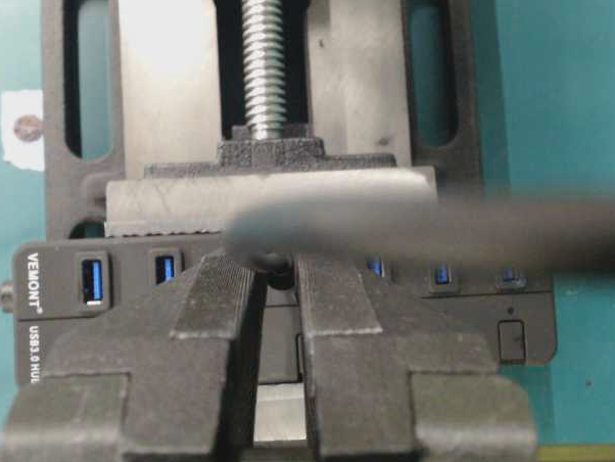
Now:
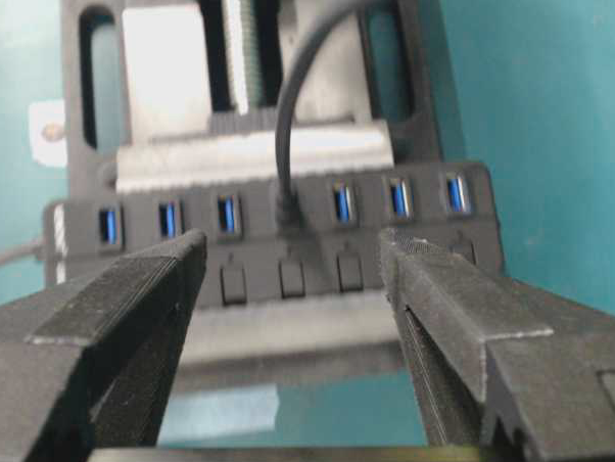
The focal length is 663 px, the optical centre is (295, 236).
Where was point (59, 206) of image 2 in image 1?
[35, 254]
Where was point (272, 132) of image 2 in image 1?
[295, 172]
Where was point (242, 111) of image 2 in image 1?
[260, 141]
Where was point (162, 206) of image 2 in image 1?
[160, 260]
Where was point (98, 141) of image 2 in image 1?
[83, 146]
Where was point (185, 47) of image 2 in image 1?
[193, 44]
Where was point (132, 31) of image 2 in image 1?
[129, 18]
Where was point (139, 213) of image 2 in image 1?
[131, 266]
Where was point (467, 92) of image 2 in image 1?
[517, 111]
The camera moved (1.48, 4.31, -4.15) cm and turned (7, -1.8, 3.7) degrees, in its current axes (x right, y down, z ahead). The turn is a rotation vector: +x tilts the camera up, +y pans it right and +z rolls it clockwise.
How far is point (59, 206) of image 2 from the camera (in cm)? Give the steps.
In image 1: (35, 254)
Lens distortion: small
Without the rotation = (35, 254) rotated by (-7, 1.8, -3.7) degrees = (60, 351)
Parallax in y = 351 - 206 = 145 px
Pixels from centre = 351 - 236 = 115 px
Depth = (focal length * move down - pixels from centre * move ahead) / parallax = (663 * 4.31 - 115 * (-4.15)) / 145 = (2857.53 - (-477.25)) / 145 = 3334.78 / 145 = 23.0 cm
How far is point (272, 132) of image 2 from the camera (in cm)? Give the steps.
In image 1: (295, 172)
Lens distortion: small
Without the rotation = (295, 172) rotated by (-7, 1.8, -3.7) degrees = (314, 253)
Parallax in y = 253 - 132 = 121 px
Pixels from centre = 253 - 236 = 17 px
Depth = (focal length * move down - pixels from centre * move ahead) / parallax = (663 * 4.31 - 17 * (-4.15)) / 121 = (2857.53 - (-70.55)) / 121 = 2928.08 / 121 = 24.2 cm
